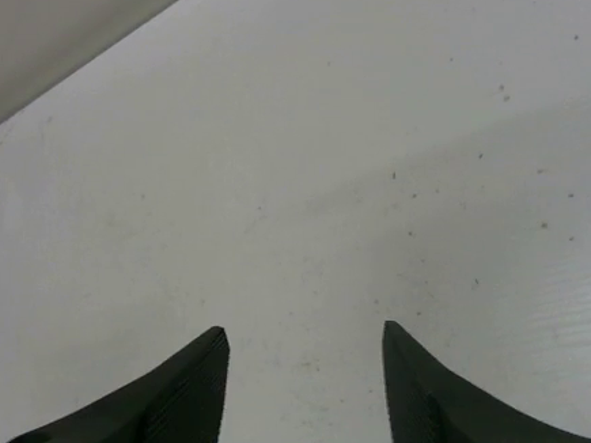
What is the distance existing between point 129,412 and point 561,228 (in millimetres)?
235

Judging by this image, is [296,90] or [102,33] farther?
[102,33]

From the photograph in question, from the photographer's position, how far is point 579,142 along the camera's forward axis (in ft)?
0.875

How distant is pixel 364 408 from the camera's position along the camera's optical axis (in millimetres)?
283

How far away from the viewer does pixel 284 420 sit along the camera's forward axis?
1.014ft

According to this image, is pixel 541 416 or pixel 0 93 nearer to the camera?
pixel 541 416

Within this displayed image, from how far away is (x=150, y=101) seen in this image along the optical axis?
0.502 m

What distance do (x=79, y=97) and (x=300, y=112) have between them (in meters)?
0.305

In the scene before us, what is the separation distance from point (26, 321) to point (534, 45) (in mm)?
476

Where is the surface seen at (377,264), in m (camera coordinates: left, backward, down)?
(-0.048, -0.310, 0.025)

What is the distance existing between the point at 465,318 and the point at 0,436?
0.426 meters

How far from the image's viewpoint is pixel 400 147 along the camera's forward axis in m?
0.328

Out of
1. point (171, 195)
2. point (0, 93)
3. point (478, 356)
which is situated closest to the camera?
point (478, 356)

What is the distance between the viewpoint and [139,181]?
47.1 centimetres

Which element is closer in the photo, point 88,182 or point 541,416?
point 541,416

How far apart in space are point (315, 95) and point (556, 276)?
20.8 cm

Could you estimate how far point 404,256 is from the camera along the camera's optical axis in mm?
301

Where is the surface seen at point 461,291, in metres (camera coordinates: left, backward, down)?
(-0.087, -0.275, 0.037)

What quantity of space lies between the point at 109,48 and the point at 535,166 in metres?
0.460

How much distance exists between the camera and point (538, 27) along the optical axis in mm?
302

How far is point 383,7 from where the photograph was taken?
1.231 feet

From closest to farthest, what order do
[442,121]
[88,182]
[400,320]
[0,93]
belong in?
[400,320] < [442,121] < [88,182] < [0,93]

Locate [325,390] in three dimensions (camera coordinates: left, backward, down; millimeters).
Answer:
(-17, -301, 97)
